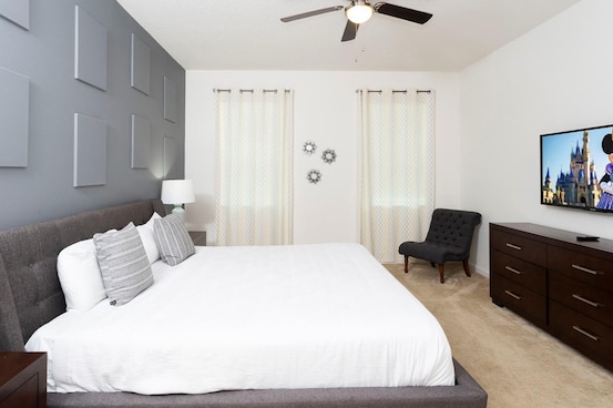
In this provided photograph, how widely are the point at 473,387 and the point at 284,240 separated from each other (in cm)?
342

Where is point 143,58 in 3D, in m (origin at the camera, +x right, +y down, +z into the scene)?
(-1.59, -1.42, 3.23)

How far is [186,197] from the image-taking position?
12.0 ft

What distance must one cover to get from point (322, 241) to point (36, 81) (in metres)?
3.69

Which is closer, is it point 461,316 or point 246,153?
point 461,316

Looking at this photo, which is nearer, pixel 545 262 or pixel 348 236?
pixel 545 262

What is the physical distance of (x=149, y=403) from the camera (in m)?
1.47

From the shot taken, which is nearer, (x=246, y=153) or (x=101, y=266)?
(x=101, y=266)

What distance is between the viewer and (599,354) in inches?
86.8

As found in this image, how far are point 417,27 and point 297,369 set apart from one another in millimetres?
3302

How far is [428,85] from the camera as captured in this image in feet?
15.7

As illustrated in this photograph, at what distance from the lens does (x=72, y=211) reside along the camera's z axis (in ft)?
7.41

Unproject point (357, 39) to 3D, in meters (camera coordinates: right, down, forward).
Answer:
(0.57, -1.82, 3.60)

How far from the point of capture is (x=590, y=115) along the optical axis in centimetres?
274

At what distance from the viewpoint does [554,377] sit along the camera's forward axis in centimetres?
215

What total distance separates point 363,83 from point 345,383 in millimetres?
4187

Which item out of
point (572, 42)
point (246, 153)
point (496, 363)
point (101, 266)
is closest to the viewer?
point (101, 266)

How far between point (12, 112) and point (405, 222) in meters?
4.35

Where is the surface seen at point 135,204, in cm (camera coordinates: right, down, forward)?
(-151, 0, 297)

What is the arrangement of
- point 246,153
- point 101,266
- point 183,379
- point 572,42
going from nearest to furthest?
point 183,379 < point 101,266 < point 572,42 < point 246,153

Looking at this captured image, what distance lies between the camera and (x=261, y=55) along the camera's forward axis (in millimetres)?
4080

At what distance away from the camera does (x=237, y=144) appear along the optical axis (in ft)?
15.5

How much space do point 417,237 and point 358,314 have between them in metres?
3.44
